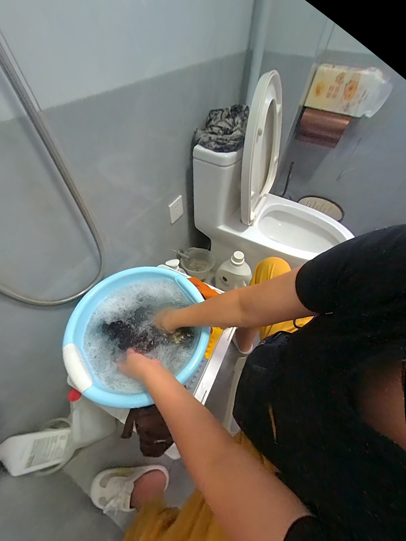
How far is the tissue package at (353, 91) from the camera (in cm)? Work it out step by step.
Edge pixels: (312, 81), (388, 97)
Actual size ≈ 32.3 cm
Size in pixels = √((388 − 312)² + (97 − 81)²) = 78 px
Focal length ≈ 200 px
Distance from the camera = focal length × actual size / size in pixels = 200 × 32.3 / 78 = 82.8 cm
